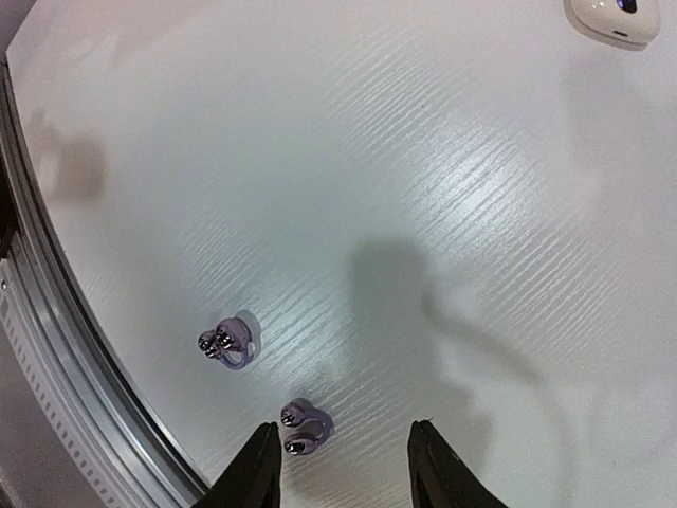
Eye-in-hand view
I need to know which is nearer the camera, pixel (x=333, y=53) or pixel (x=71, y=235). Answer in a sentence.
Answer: In the comparison between pixel (x=333, y=53) and pixel (x=71, y=235), the closer to the camera is pixel (x=333, y=53).
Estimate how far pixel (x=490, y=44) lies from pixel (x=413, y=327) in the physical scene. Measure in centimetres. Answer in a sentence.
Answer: As the crow flies, pixel (x=413, y=327) to pixel (x=490, y=44) is 14.6 cm.
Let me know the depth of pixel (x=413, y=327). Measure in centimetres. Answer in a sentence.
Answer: The range from the camera to pixel (x=413, y=327) is 16.6 cm.
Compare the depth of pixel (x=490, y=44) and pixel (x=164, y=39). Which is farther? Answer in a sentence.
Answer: Of pixel (x=490, y=44) and pixel (x=164, y=39), the one sitting further away is pixel (x=164, y=39).
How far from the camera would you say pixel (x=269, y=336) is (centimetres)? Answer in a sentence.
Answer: The depth of pixel (x=269, y=336) is 18.5 cm.
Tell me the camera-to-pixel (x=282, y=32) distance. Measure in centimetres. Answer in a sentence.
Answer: Relative to the camera, pixel (x=282, y=32) sits at a depth of 17.7 cm.
